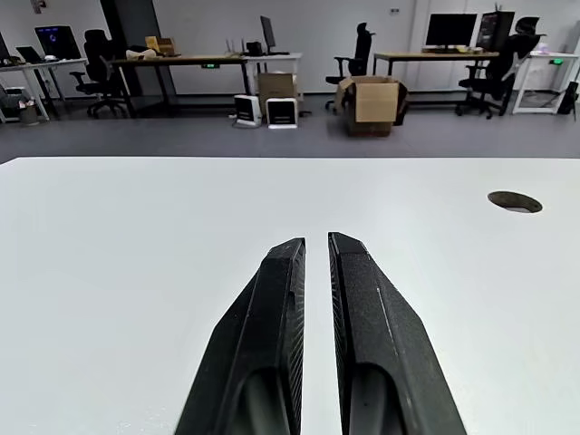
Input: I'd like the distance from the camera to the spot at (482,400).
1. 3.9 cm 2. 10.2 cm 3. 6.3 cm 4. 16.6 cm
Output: 4
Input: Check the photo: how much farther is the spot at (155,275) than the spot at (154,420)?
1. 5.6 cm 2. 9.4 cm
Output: 2
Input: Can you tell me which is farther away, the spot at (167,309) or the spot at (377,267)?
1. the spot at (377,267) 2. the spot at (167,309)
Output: 2
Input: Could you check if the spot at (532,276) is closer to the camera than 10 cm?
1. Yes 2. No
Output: 2
